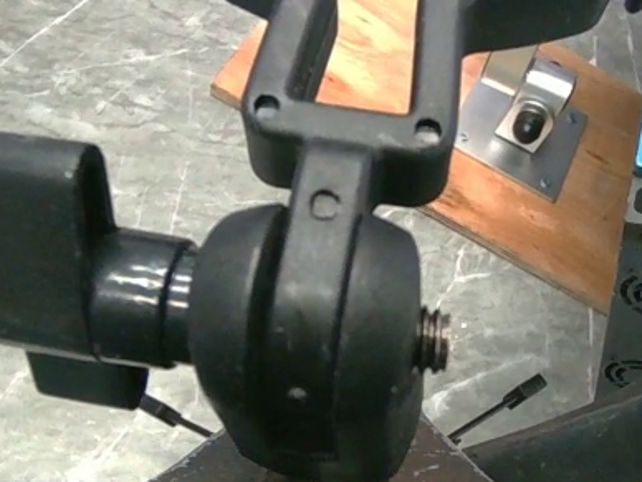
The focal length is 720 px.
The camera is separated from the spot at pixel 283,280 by 3.0 inches.
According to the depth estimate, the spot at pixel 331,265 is 3.0 inches from the camera.
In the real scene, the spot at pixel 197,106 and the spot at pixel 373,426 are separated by 19.4 inches, point to point.
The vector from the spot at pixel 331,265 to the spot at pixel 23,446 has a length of 15.7 inches.
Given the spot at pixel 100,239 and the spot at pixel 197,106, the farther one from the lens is the spot at pixel 197,106.
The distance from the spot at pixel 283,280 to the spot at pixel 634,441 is 6.7 inches.
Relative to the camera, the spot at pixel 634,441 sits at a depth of 8.0 inches.
